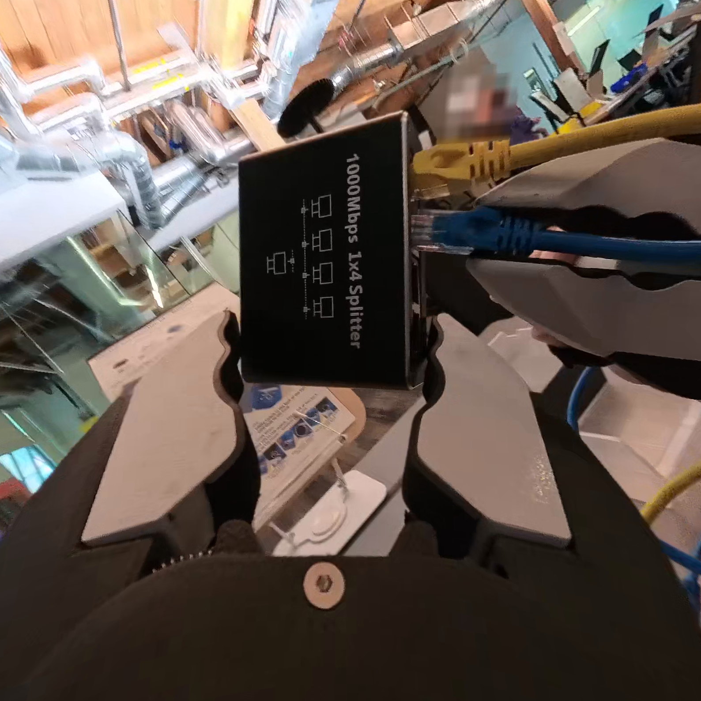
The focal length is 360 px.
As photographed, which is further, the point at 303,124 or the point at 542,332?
the point at 303,124

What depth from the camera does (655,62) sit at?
12.673 feet

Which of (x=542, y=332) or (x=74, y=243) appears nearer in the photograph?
(x=542, y=332)

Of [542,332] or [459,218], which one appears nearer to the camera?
[459,218]

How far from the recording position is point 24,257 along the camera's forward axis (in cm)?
227.6

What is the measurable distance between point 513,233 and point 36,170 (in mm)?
3161

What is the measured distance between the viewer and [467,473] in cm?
7.1

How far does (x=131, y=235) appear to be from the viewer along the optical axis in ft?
9.46

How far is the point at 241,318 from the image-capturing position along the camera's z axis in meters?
0.12

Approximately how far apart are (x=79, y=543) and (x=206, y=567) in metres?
0.02

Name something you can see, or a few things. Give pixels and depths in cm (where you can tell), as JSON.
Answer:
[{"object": "blue plug", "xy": [476, 231], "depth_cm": 10.7}, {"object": "blue ethernet cord", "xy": [627, 244]}, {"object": "black switch", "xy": [324, 267], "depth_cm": 11.3}, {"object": "grey table", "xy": [393, 464], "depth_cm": 70.5}, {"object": "yellow ethernet cord", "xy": [599, 139]}]

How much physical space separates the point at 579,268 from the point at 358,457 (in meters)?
2.38

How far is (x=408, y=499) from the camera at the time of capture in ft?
0.26

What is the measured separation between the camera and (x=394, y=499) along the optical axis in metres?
0.62

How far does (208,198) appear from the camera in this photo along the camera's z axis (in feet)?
13.22

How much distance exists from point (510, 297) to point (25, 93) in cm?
312.5

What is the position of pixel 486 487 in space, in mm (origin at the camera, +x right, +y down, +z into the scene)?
(25, 26, 69)

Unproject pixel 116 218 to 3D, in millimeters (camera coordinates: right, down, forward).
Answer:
(-1858, -1048, 2699)
